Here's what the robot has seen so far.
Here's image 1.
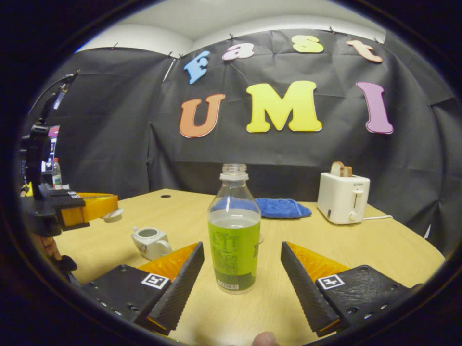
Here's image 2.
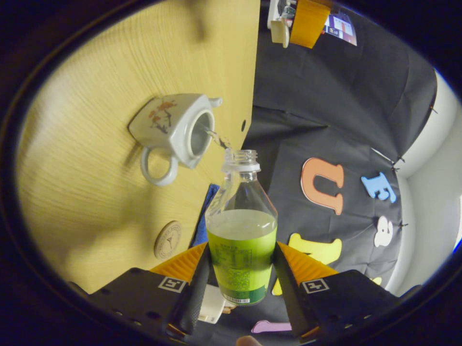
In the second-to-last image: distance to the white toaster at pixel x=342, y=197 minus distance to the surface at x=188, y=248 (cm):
23
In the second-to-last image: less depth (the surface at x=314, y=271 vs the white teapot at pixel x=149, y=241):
surface at x=314, y=271
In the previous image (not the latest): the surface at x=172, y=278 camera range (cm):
8
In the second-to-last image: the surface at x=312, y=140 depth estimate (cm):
58
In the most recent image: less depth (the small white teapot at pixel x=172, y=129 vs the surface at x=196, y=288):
surface at x=196, y=288
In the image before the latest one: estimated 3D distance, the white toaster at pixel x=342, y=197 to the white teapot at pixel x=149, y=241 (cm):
49
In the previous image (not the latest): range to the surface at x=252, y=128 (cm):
71
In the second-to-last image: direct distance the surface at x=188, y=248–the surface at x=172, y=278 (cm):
5
